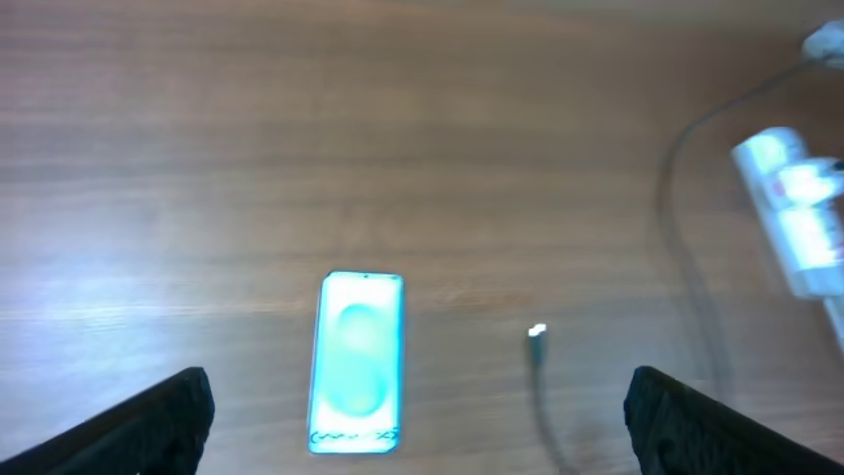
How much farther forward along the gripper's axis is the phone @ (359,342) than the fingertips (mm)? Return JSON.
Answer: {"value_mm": 219}
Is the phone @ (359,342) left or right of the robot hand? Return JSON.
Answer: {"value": "left"}
